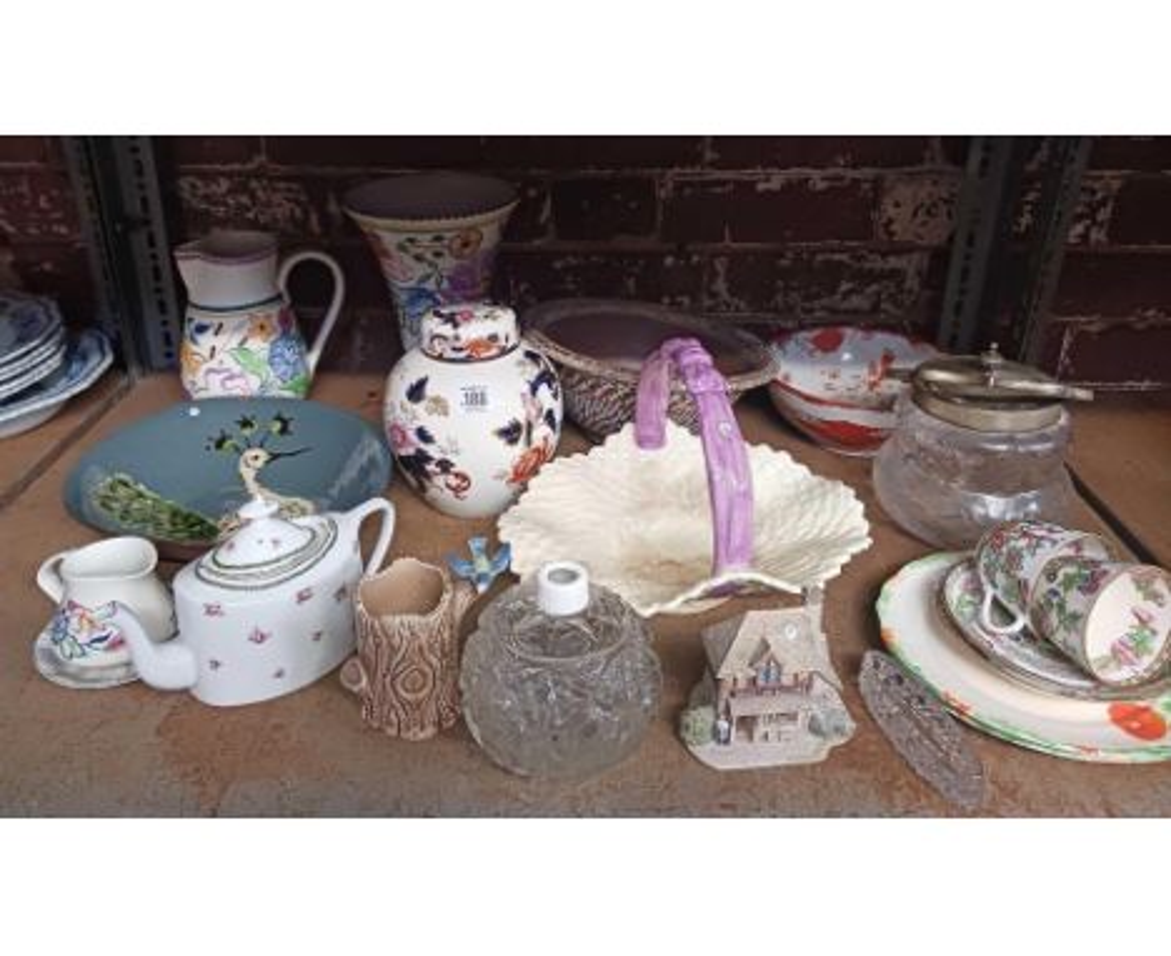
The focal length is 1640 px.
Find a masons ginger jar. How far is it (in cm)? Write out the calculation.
Location: (471, 411)
Edges: (469, 516), (474, 304)
Size in pixels = sqrt((474 - 469)^2 + (516 - 304)^2) = 212 px
Real size ≈ 15.9 cm
Distance from the camera = focal length * real size / size in pixels = 1640 * 15.9 / 212 = 123.0 cm
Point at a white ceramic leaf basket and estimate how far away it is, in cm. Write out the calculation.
Location: (686, 506)
Edges: (521, 496), (864, 519)
Size in pixels = sqrt((864 - 521)^2 + (519 - 496)^2) = 344 px
Real size ≈ 25.7 cm
Distance from the camera = focal length * real size / size in pixels = 1640 * 25.7 / 344 = 122.5 cm
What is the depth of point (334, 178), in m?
1.507
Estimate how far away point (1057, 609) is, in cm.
110.2
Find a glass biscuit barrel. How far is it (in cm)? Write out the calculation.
Location: (977, 449)
Edges: (887, 511), (1084, 389)
Size in pixels = sqrt((1084 - 887)^2 + (511 - 389)^2) = 232 px
Real size ≈ 17.8 cm
Distance from the camera = focal length * real size / size in pixels = 1640 * 17.8 / 232 = 125.8 cm
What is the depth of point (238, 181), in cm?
151.5
